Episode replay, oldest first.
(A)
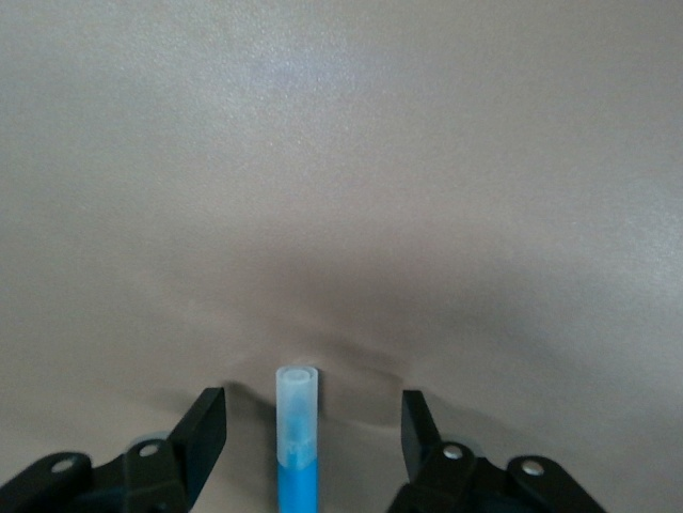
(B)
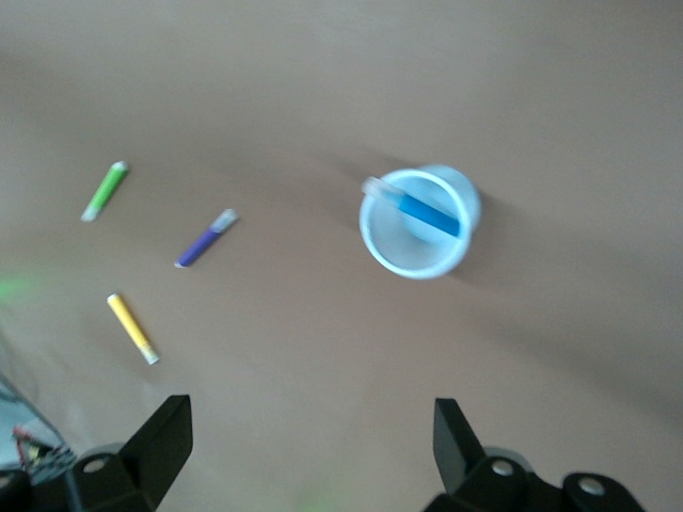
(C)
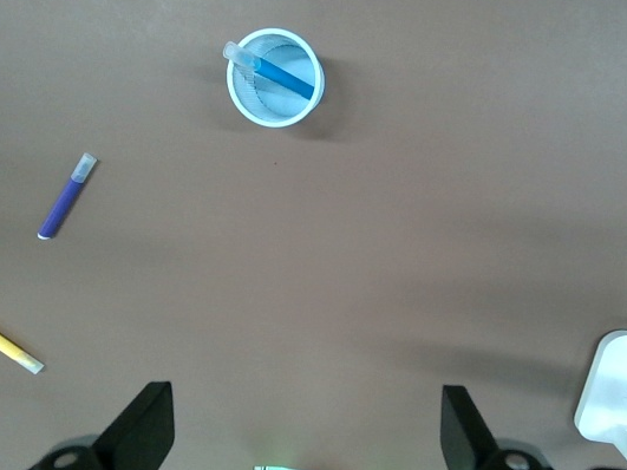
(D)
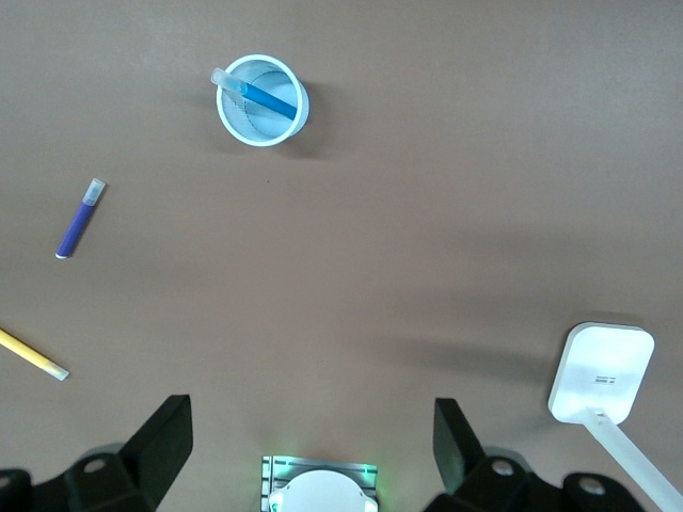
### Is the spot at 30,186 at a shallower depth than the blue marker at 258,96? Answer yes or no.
No

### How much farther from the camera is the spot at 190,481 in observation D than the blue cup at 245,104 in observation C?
25.3 centimetres

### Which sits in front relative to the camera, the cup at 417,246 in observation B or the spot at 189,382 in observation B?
The cup at 417,246 in observation B

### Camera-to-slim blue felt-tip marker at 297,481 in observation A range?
15.2 centimetres

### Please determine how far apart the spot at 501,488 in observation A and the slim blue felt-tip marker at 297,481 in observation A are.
7.8 centimetres

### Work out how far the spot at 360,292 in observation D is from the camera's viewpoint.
58.8 centimetres

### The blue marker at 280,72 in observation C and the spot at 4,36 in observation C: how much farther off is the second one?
8.2 centimetres

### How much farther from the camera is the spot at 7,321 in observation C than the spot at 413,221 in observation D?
10.5 centimetres

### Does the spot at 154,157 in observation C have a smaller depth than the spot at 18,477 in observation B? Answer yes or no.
No

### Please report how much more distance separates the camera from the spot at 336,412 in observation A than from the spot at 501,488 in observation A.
5.3 centimetres

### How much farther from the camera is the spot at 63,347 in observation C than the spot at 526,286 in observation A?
51.6 centimetres

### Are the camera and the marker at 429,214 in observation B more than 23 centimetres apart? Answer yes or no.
Yes

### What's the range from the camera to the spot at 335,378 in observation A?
15.5 centimetres

